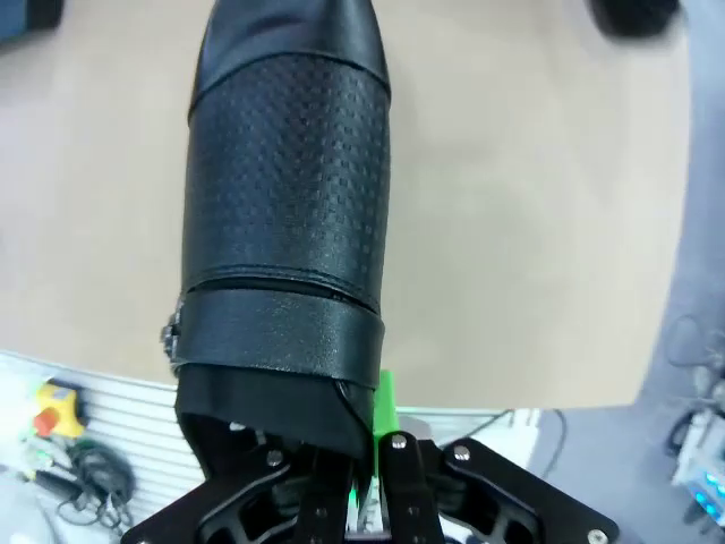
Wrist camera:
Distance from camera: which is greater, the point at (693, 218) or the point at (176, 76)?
The point at (693, 218)

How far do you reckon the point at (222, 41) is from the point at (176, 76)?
273 mm

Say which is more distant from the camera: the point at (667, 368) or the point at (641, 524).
The point at (641, 524)

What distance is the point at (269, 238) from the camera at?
103 mm

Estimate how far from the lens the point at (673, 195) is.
363 mm

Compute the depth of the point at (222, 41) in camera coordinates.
114 mm

